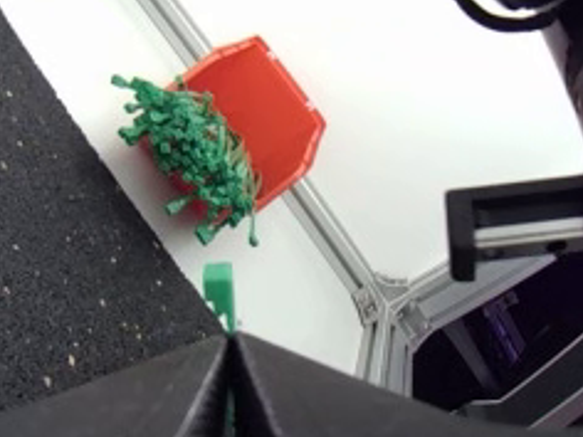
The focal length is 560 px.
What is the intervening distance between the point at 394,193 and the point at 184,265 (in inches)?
16.39

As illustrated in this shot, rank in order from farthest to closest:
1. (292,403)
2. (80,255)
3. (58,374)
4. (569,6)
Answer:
(80,255) → (58,374) → (569,6) → (292,403)

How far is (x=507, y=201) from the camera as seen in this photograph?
156 millimetres

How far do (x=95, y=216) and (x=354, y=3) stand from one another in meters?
0.506

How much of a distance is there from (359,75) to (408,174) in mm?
158

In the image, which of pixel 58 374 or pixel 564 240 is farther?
pixel 58 374

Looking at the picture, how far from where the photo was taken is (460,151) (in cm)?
77.3

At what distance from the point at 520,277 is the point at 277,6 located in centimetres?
52.5

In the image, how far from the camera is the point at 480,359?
1447 millimetres

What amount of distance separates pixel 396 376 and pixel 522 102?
0.412m

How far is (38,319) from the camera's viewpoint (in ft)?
0.998

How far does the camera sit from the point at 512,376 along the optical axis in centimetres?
128.7

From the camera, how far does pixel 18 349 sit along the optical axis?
0.280 metres

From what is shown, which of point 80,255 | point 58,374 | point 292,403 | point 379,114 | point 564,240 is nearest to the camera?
point 292,403

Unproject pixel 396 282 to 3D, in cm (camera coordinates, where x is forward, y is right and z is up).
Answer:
(82.9, 15.8, -9.6)

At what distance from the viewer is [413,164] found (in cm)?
79.2

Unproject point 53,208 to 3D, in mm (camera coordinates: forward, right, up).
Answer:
(366, -166, 6)

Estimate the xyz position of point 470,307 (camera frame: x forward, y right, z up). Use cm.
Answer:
(80.6, 27.0, -13.3)

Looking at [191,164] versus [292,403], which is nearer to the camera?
[292,403]

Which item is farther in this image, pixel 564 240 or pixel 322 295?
pixel 322 295

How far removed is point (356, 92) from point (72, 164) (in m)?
0.470

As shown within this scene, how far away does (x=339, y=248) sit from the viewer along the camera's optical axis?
0.816 meters

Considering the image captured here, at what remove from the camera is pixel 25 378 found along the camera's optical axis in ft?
0.898
